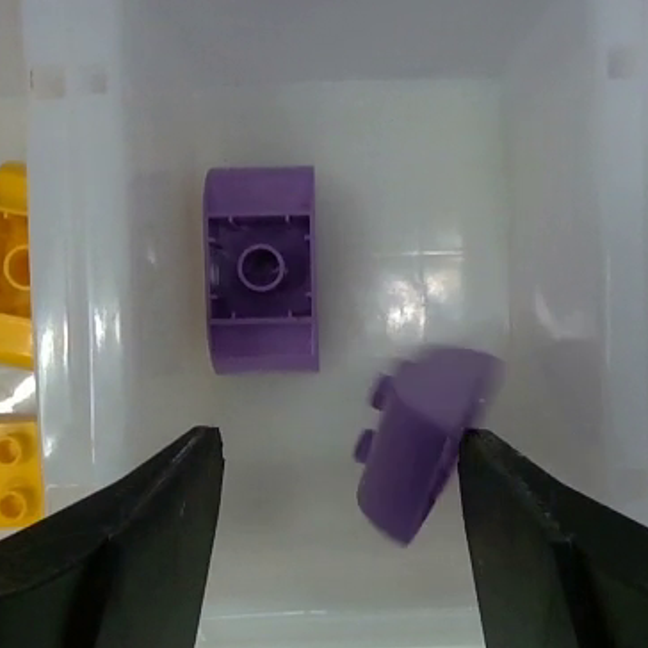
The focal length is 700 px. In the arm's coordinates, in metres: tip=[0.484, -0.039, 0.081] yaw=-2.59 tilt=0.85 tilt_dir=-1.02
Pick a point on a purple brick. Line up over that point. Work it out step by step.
Purple brick: at (259, 207)
Spot straight below the gripper: (340, 408)
Gap right in the picture ≈ -0.023 m
Gap up in the picture ≈ 0.060 m
Picture right, in the arm's axes = (cos(yaw), sin(yaw)) = (cos(-2.59), sin(-2.59)) = (-0.852, -0.524)
Picture up, in the arm's axes = (-sin(yaw), cos(yaw)) = (0.524, -0.852)
Move = gap right × picture right + gap up × picture up = -0.023 × (-0.852, -0.524) + 0.060 × (0.524, -0.852) = (0.051, -0.039) m
New position = tip + move = (0.484, -0.039) + (0.051, -0.039) = (0.535, -0.078) m
Distance to move = √(0.051² + (-0.039)²) = 0.064 m
Lined up already (within 0.02 m)? 0.064 ≥ 0.02, so no
